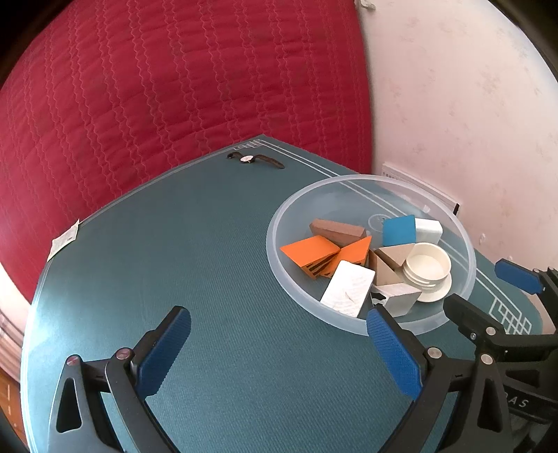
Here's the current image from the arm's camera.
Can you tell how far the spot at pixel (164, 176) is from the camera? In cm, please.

50.1 centimetres.

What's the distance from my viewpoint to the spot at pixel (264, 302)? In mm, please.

194 millimetres.

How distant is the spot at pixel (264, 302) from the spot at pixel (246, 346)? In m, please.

0.045 metres.

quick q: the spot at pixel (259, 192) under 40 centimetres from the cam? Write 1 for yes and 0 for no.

1

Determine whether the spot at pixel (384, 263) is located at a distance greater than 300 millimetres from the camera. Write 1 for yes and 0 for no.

0

